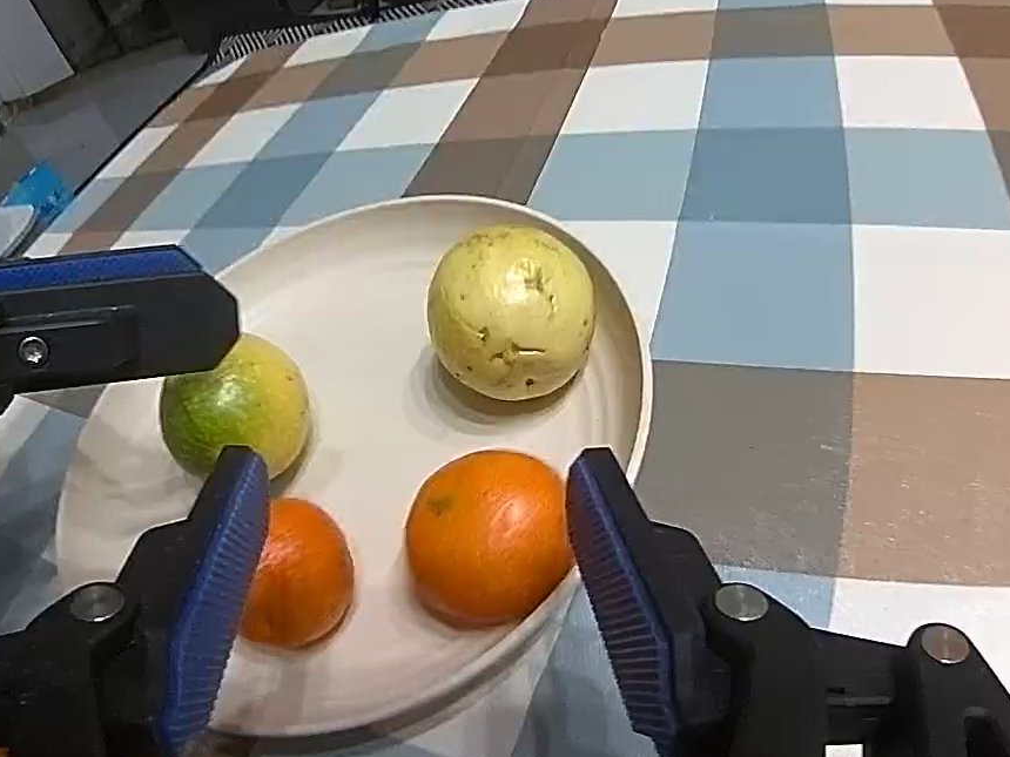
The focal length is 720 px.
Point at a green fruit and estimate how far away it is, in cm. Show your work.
Location: (255, 400)
Edges: (160, 406), (309, 406)
Span in the image = 309 - 160 = 149 px
Actual span: about 4.6 cm
Distance from the camera = focal length * actual span / span in the image = 720 * 4.6 / 149 = 22.2 cm
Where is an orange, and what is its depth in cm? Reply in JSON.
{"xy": [484, 539], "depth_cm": 15.1}
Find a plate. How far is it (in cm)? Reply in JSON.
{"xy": [339, 295], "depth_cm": 28.0}
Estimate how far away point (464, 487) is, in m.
0.159
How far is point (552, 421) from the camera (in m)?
0.205
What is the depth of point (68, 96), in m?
2.879
